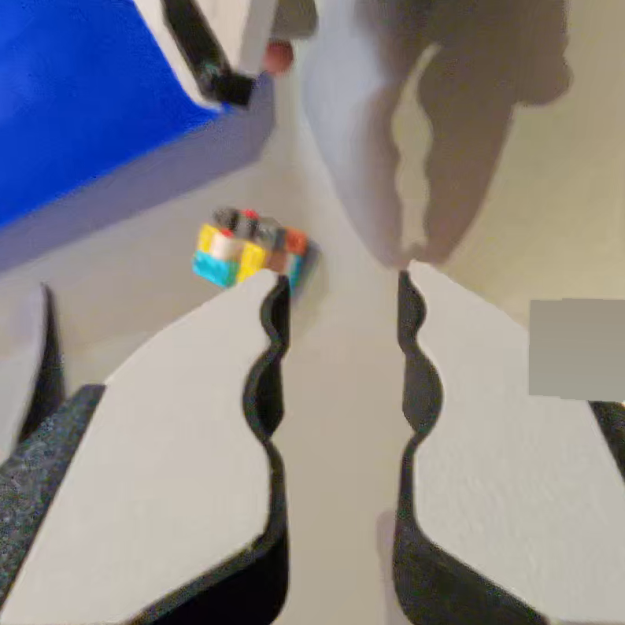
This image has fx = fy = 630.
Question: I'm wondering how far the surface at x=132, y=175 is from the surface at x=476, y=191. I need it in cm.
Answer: roughly 17.7 cm

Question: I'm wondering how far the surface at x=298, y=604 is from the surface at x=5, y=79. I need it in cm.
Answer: roughly 21.6 cm

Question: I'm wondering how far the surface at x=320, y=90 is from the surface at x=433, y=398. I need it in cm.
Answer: roughly 18.9 cm

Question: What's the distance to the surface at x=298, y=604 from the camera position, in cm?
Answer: roughly 19.0 cm

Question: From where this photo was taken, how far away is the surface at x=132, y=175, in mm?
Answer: roughly 308 mm

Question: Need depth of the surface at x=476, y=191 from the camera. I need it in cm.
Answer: roughly 19.8 cm

